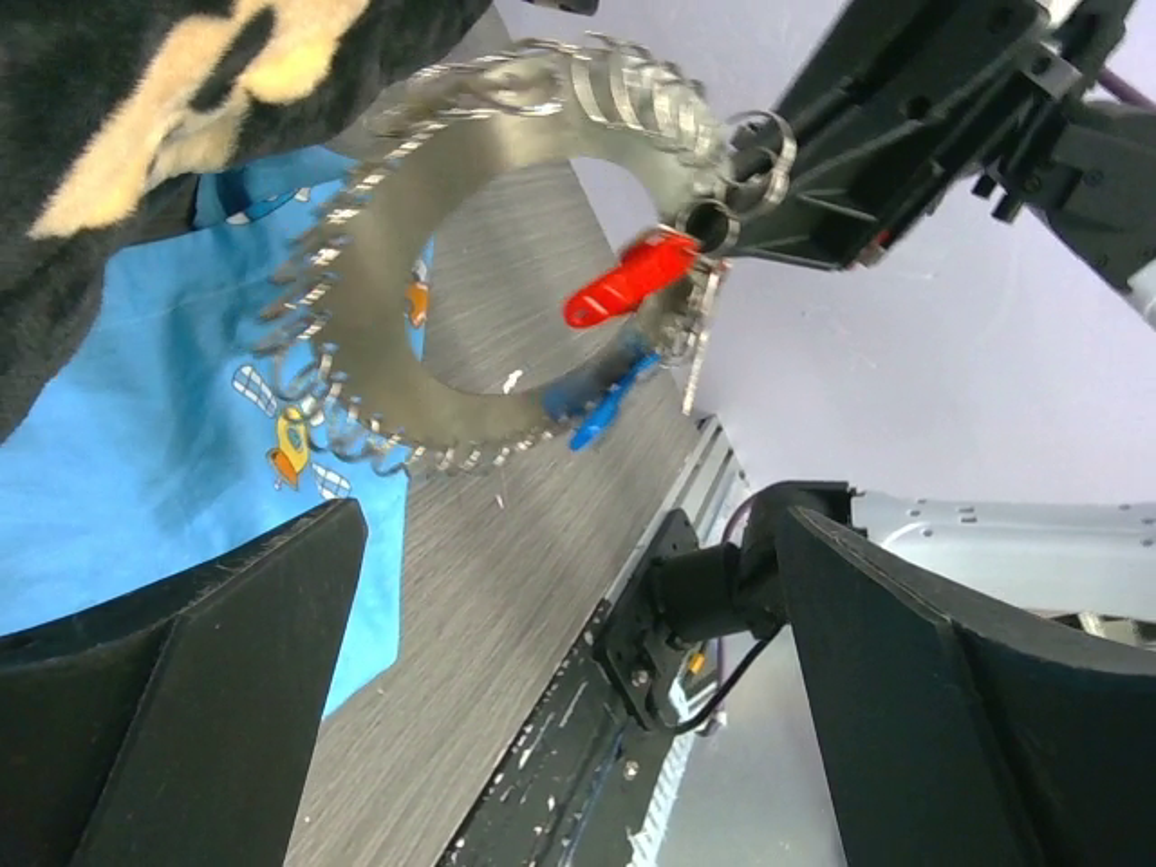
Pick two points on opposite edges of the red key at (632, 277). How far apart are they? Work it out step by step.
Real span: about 4.9 cm
Edges: (567, 323), (690, 237)
Span in the image = sqrt((690 - 567)^2 + (323 - 237)^2) = 150 px
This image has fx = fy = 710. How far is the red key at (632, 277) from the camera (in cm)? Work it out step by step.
Depth = focal length * real span / span in the image = 710 * 4.9 / 150 = 23.2 cm
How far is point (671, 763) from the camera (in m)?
0.463
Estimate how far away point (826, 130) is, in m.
0.228
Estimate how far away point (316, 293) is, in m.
0.177
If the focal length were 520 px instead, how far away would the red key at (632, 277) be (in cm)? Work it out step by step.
Depth = focal length * real span / span in the image = 520 * 4.9 / 150 = 17.0 cm
